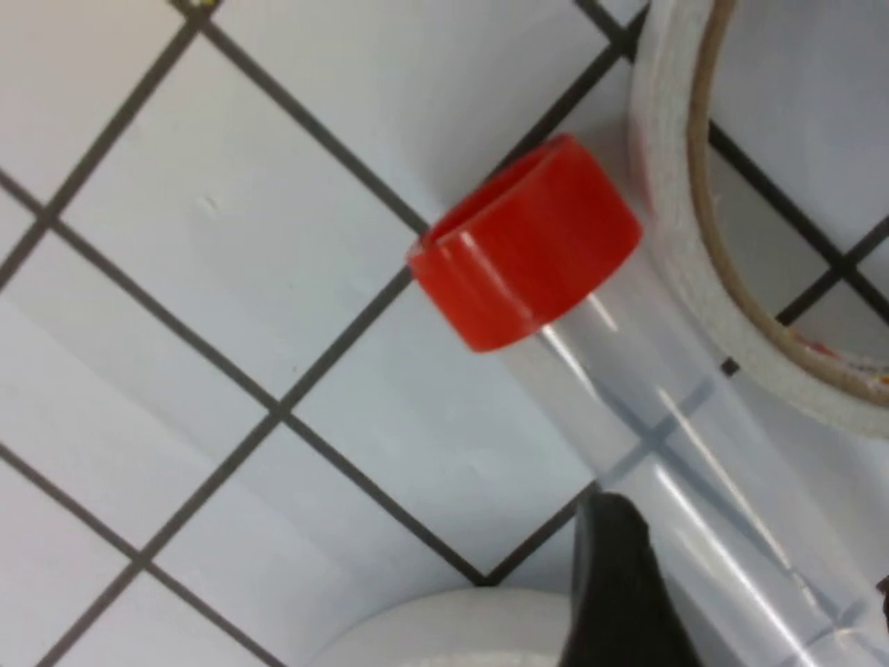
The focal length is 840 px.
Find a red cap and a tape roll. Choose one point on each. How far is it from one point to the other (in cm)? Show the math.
Red cap: pixel (542, 235), depth ≈ 10.6 cm
Tape roll: pixel (841, 392), depth ≈ 11.5 cm
Difference in the image plane ≈ 4.6 cm
Depth difference = 11.5 − 10.6 = 0.9 cm
Total distance = √(difference in the image plane² + depth difference²) = √(4.6² + 0.9²) = 4.7 cm
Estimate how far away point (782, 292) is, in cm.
12.9
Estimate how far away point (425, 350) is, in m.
0.14
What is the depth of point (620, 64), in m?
0.12
